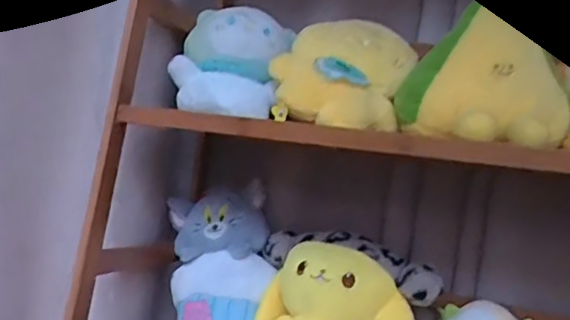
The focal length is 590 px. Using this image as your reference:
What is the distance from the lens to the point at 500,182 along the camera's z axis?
752 millimetres

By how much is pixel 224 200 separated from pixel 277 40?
0.257 meters

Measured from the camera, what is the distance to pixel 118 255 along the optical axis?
848 mm

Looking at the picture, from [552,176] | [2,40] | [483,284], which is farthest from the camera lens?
[483,284]

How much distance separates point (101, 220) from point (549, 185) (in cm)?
52.1

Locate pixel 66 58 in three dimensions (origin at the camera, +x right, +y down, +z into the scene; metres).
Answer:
(-0.341, -0.159, 0.928)

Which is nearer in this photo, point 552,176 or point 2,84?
point 552,176

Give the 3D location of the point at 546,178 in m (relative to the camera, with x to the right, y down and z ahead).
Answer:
(0.277, 0.019, 0.628)

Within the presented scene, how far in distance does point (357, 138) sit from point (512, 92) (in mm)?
180

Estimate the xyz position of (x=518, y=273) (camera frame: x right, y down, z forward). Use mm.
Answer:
(349, 169, 885)

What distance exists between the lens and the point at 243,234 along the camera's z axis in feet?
2.780

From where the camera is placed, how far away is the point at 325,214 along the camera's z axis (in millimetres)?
905

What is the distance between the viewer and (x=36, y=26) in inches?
35.10

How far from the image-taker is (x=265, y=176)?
0.953 meters

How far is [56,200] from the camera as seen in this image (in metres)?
0.961

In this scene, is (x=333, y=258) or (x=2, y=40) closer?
(x=333, y=258)

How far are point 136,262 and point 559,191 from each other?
57.1 cm

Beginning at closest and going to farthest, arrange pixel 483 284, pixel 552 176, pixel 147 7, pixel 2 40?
pixel 552 176
pixel 147 7
pixel 2 40
pixel 483 284

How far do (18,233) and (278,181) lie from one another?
0.419 metres

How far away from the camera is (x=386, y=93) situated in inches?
29.12

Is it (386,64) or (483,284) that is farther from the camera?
(483,284)

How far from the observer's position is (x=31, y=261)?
947 millimetres

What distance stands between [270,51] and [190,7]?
160 millimetres
